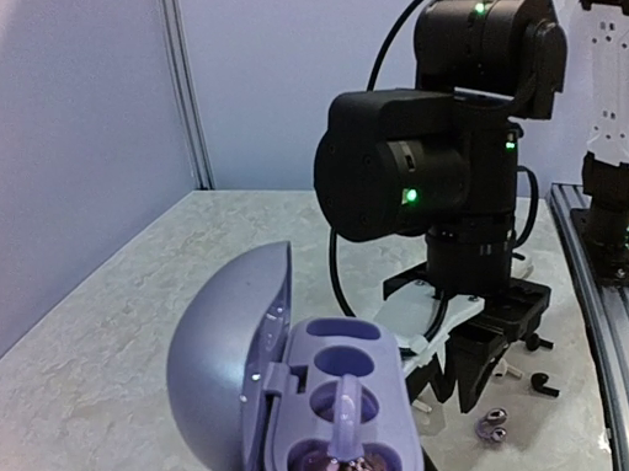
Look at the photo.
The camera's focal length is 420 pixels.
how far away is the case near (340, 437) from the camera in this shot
5.9cm
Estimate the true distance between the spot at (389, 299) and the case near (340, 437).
19.5cm
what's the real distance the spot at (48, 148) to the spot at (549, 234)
76.6cm
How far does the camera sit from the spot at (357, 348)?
9.2cm
